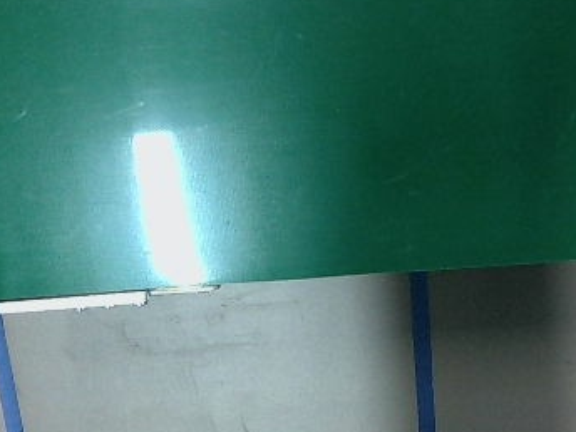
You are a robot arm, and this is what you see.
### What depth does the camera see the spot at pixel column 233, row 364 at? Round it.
44 cm

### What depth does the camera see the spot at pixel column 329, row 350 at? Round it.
44 cm

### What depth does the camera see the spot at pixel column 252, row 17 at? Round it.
34 cm

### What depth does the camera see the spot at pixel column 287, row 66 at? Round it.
34 cm

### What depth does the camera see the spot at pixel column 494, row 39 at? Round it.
34 cm

